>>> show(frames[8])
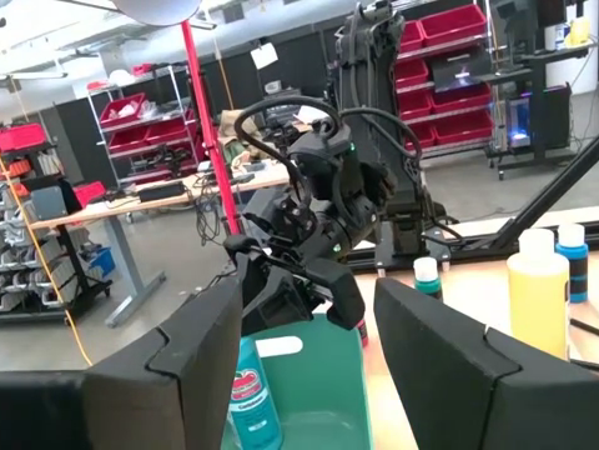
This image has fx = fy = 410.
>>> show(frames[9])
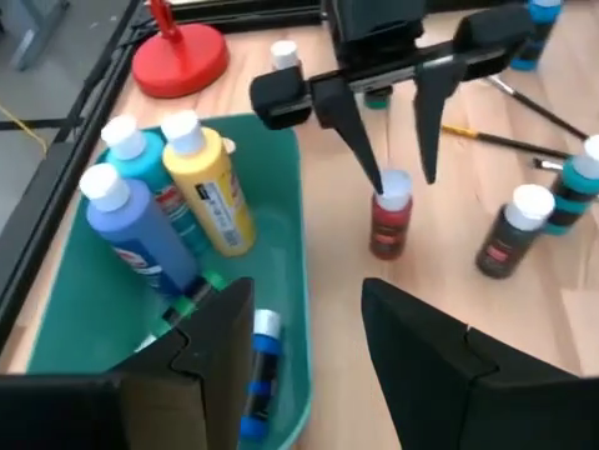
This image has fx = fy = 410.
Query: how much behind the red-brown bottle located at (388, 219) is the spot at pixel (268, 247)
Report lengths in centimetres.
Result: 7.6 centimetres
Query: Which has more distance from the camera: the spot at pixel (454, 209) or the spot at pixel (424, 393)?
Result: the spot at pixel (454, 209)
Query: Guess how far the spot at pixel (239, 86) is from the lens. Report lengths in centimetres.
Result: 57.1 centimetres
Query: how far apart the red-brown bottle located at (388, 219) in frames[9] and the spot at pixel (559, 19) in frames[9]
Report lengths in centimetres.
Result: 44.2 centimetres
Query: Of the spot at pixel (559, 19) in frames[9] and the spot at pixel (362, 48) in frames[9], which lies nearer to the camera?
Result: the spot at pixel (362, 48) in frames[9]
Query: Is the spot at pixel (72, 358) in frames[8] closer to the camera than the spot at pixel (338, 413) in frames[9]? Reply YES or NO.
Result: NO
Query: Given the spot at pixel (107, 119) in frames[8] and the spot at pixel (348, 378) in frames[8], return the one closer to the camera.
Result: the spot at pixel (348, 378) in frames[8]
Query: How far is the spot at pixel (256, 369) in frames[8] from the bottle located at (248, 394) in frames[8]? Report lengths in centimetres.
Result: 2.3 centimetres
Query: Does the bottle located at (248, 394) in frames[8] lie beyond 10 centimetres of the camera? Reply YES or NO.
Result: YES
